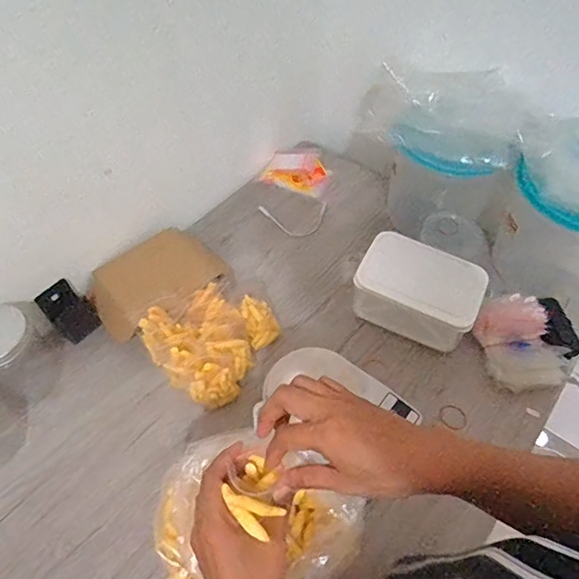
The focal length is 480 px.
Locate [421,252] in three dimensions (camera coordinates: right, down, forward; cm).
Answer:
(21.2, -5.9, 76.2)

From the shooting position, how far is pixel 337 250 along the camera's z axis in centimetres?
88.6

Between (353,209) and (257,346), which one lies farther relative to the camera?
(353,209)

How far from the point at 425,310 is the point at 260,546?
43.5cm

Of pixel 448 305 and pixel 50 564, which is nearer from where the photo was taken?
pixel 50 564

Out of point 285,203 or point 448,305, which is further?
point 285,203

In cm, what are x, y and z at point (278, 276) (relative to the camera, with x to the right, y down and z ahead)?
(-1.9, -2.3, 85.3)

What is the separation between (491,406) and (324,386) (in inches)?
16.55

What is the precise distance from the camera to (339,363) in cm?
70.9

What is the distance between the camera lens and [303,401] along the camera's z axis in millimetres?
386

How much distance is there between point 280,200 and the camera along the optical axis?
3.160ft

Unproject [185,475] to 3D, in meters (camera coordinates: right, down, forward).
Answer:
(-0.103, 0.184, 0.476)

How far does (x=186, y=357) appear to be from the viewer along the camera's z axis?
66.9 centimetres

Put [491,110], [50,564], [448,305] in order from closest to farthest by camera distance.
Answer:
1. [50,564]
2. [448,305]
3. [491,110]

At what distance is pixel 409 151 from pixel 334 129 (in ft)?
0.688

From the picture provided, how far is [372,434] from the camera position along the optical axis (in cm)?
36.5

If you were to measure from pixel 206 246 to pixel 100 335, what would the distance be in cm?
24.0

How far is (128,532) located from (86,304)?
0.355 m

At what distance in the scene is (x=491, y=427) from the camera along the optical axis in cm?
70.7

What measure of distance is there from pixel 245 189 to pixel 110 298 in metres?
0.365

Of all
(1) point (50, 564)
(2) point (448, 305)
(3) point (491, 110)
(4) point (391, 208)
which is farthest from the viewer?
(4) point (391, 208)

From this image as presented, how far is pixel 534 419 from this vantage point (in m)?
0.706

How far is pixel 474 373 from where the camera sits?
2.396 ft
